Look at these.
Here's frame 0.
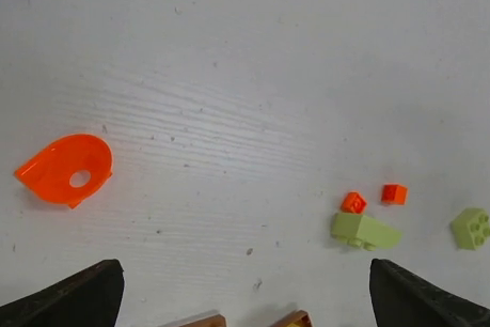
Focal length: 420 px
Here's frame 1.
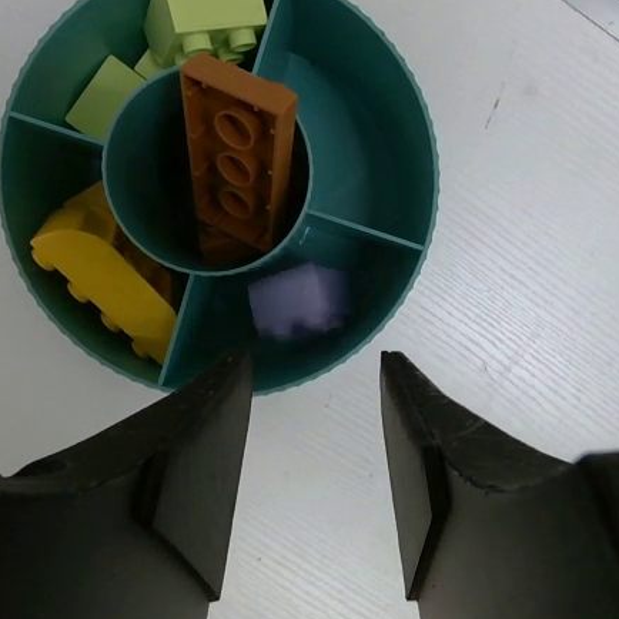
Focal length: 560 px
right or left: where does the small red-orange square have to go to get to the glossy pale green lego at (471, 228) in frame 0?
Right.
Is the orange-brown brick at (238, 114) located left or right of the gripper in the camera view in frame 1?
Left.
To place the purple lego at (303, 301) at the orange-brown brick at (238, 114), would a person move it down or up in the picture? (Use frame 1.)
Up.
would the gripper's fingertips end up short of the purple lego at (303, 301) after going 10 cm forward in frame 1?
No.
